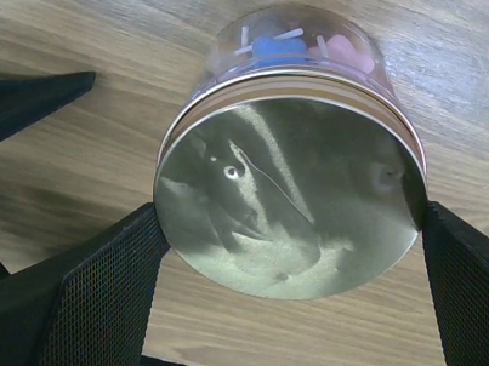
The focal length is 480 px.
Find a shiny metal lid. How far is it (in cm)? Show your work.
Location: (290, 196)
Endpoints: (154, 187), (425, 187)
Size in the image = 425 - 154 = 271 px
Real size ≈ 7.6 cm
Distance from the camera = focal length * real size / size in the image = 480 * 7.6 / 271 = 13.5 cm
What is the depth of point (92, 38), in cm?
18.6
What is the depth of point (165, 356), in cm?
31.3
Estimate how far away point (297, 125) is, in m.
0.123
